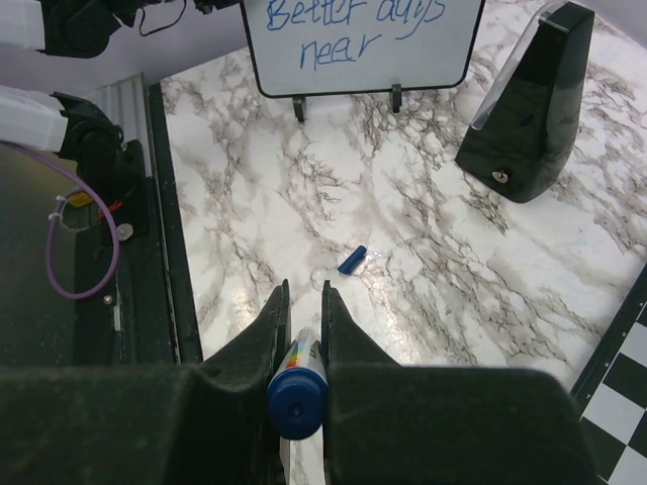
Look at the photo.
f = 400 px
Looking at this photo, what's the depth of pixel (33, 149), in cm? 47.2 centimeters
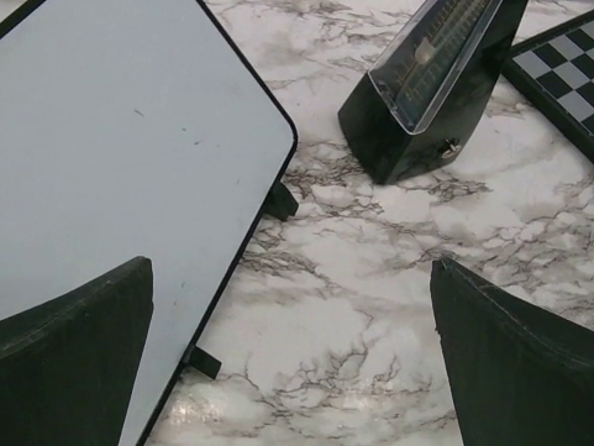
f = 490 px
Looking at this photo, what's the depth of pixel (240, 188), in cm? 38.0 centimeters
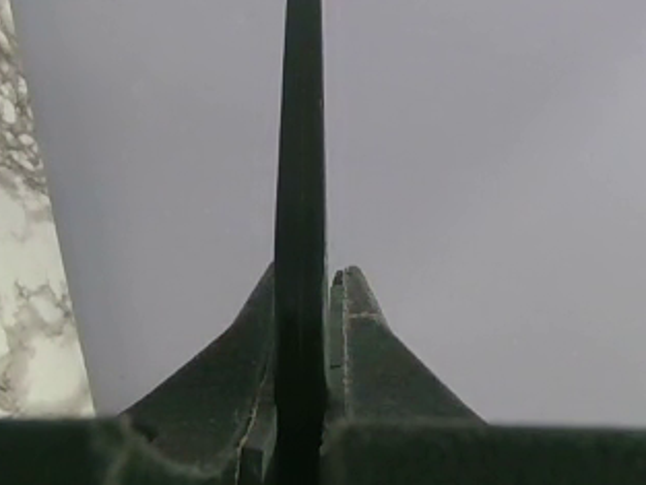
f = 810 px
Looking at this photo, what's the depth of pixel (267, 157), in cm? 73.4 centimeters
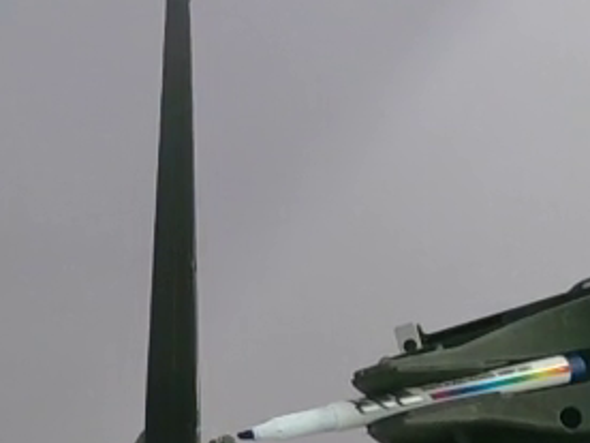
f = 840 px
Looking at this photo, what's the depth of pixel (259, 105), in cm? 74.6 centimeters
